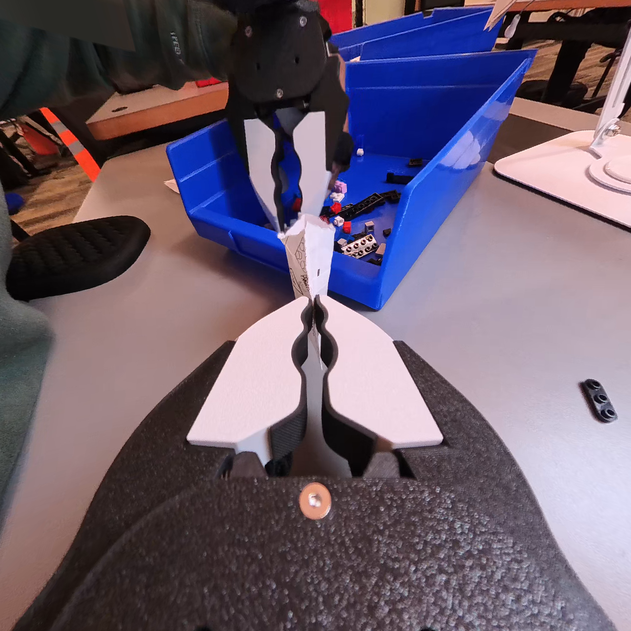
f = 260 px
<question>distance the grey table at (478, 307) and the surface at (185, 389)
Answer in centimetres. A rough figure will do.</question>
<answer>About 20 centimetres, straight-line.</answer>
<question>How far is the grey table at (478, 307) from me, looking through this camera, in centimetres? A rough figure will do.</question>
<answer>The camera is 20 centimetres from the grey table at (478, 307).</answer>
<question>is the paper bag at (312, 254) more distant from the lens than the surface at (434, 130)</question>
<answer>no</answer>
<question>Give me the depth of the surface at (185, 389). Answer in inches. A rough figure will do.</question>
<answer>Looks like 3 inches.</answer>
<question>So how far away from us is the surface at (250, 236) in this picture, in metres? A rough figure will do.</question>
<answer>0.21 metres or so.</answer>
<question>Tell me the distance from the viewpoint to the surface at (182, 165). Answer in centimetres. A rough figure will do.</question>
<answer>Depth: 24 centimetres.</answer>
